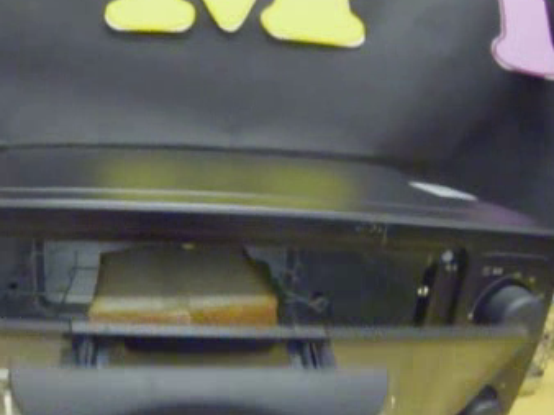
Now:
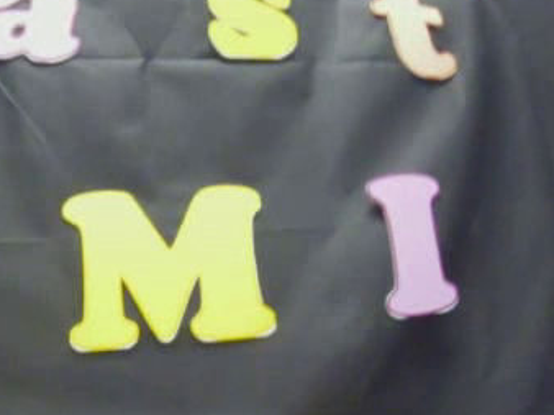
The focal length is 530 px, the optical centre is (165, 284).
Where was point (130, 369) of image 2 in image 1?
[179, 61]
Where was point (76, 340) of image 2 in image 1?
[114, 17]
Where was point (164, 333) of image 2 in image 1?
[227, 21]
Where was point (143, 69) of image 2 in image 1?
out of view
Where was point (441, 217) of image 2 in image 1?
out of view
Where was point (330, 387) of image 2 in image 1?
[422, 125]
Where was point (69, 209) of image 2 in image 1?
out of view
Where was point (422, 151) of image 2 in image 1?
out of view
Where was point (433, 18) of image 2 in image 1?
out of view
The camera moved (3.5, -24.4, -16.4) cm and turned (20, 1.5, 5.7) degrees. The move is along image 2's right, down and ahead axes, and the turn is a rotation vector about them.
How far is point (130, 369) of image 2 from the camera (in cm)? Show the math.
Match in image 1: (179, 61)
Lens distortion: too large to triangulate
Depth by eye ≈ 82.2 cm
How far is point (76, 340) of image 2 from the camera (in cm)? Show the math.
Match in image 1: (114, 17)
Lens distortion: too large to triangulate
Depth by eye ≈ 81.9 cm
